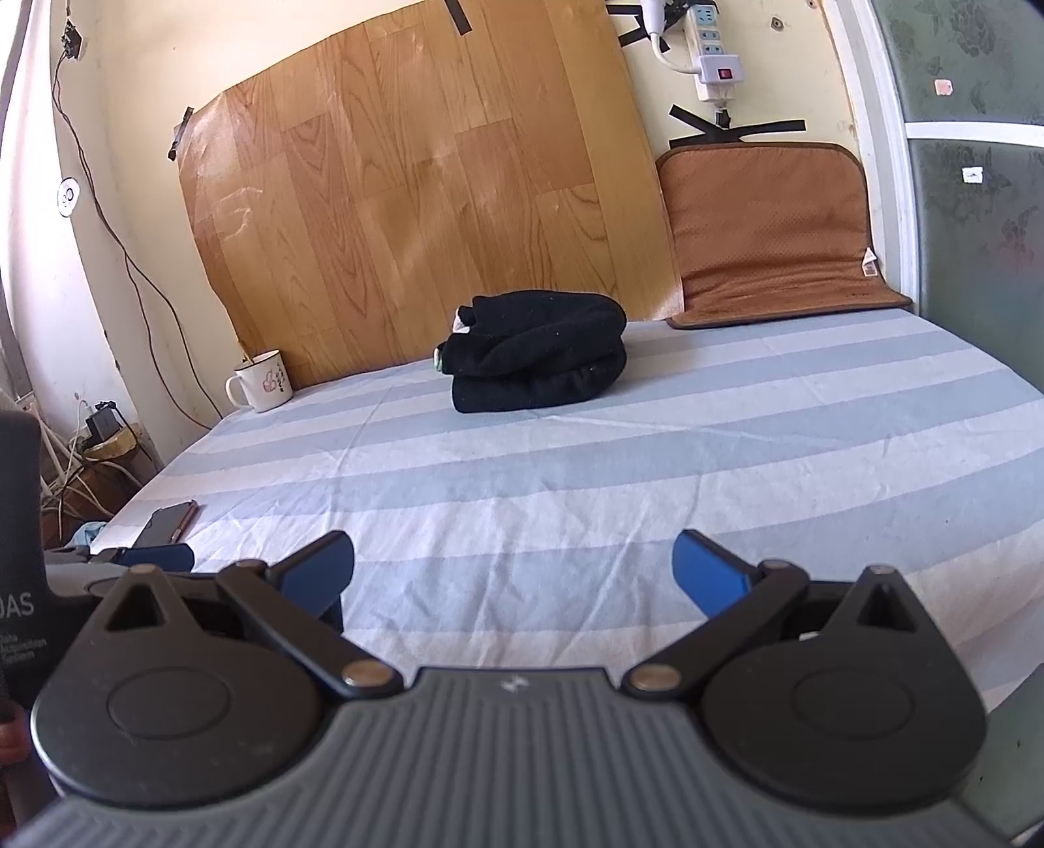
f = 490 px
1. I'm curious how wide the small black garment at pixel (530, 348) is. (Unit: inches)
That'd be about 6.6 inches.
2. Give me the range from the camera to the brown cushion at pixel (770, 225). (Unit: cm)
Roughly 58.2 centimeters from the viewpoint.
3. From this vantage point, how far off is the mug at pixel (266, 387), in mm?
It's roughly 722 millimeters from the lens.
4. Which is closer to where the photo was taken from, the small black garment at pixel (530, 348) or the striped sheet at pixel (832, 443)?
Going with the striped sheet.
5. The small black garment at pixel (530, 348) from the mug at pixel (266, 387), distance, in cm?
Somewhere around 50.3 centimeters.
